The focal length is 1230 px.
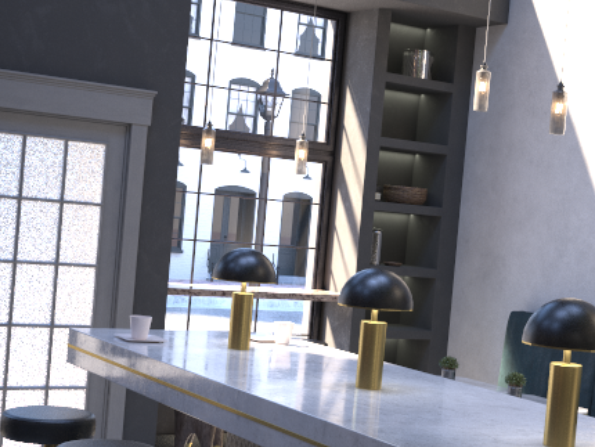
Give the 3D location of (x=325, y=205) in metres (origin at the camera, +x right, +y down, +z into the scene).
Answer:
(0.20, -0.12, 8.36)

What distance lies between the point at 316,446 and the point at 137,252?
355 cm

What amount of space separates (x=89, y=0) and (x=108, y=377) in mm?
2531

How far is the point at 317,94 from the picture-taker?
833cm

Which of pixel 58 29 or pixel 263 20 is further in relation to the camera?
pixel 263 20

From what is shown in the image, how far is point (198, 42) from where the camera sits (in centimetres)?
789

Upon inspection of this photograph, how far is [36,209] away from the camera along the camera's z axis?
6675 mm

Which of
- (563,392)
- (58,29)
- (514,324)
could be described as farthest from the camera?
(514,324)

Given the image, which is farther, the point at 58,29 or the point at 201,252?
the point at 201,252

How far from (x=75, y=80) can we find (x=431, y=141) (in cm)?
281

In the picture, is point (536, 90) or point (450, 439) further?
point (536, 90)

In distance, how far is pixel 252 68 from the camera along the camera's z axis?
808cm

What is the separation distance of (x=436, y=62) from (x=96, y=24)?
2706 mm

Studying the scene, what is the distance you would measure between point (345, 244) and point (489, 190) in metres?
1.03

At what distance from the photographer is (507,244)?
7.96m

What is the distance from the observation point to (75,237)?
6.78m

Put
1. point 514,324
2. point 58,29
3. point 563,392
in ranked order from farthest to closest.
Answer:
1. point 514,324
2. point 58,29
3. point 563,392

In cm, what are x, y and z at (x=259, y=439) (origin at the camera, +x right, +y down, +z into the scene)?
(-12, 68, 387)

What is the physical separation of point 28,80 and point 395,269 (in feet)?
9.21

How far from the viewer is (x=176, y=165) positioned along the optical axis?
7039 mm

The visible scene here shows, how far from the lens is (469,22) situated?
325 inches

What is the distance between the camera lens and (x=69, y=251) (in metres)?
6.77

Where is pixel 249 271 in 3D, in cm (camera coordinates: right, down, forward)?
(-19, 20, 500)
